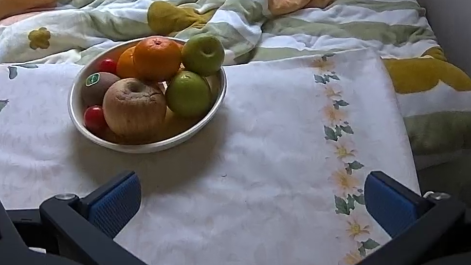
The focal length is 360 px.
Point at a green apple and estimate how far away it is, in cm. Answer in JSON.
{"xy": [202, 52], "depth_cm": 42.1}
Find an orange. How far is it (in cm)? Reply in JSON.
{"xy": [156, 56], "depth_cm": 39.3}
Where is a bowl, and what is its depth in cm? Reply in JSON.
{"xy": [178, 129], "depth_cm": 40.0}
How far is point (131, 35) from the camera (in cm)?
85.4
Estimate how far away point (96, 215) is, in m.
0.096
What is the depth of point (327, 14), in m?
0.957
